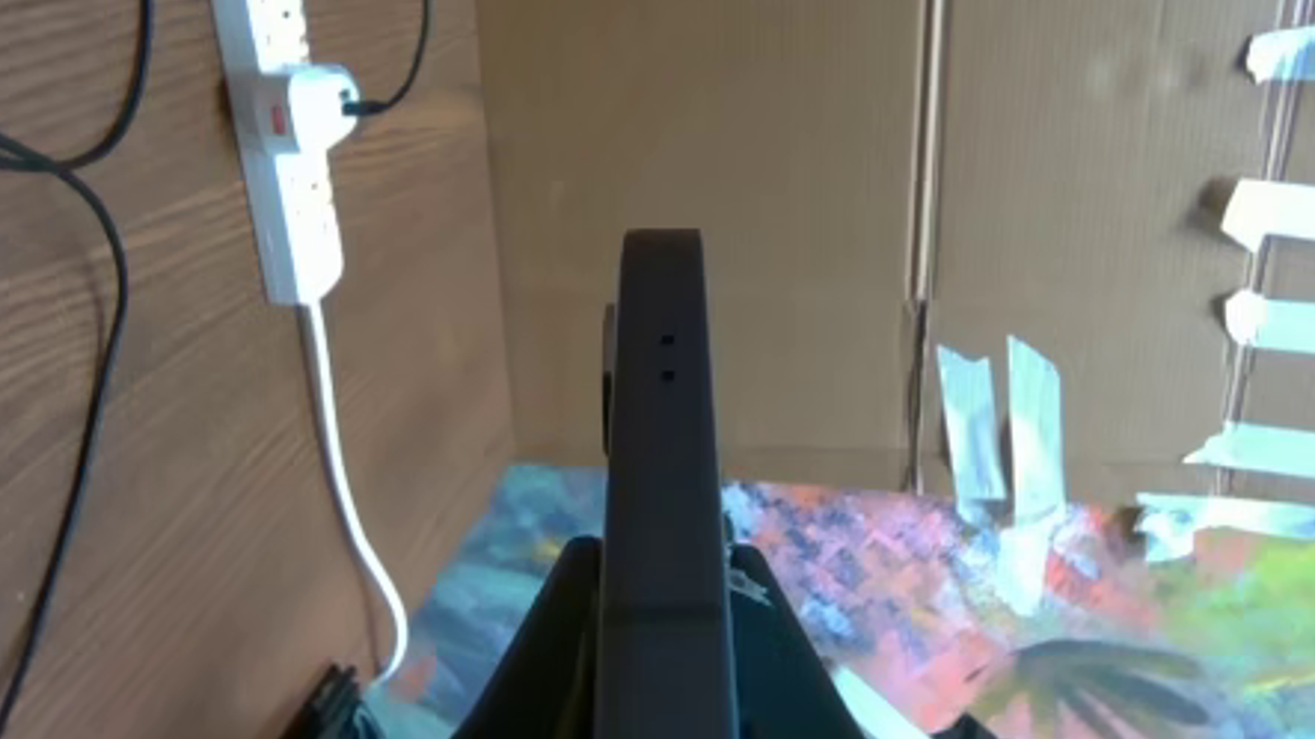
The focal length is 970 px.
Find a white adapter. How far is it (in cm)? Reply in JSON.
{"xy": [295, 96], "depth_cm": 55.4}
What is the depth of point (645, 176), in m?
0.978
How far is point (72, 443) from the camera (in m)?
0.461
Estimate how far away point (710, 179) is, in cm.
96.8
